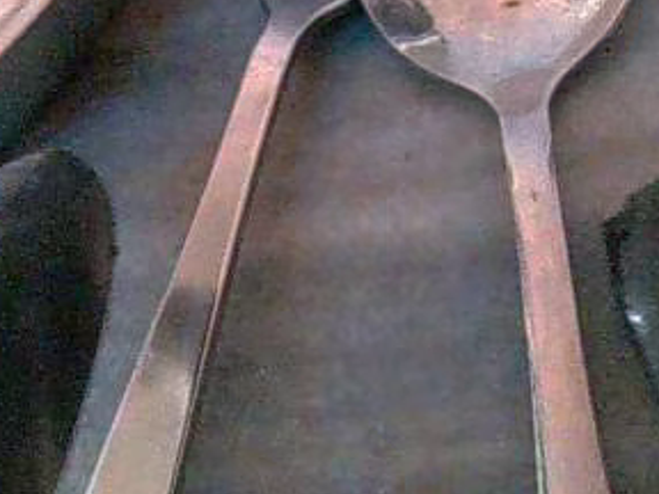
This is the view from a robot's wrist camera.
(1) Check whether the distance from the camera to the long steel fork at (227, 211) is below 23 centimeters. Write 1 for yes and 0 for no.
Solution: 1
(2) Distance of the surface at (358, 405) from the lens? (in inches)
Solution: approx. 4 inches
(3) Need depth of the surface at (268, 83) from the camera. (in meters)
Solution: approx. 0.12 meters
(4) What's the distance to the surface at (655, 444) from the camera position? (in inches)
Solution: approx. 4 inches
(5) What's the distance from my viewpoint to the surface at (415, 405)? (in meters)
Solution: approx. 0.10 meters
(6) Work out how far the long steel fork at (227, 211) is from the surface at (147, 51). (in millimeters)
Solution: approx. 37 millimeters
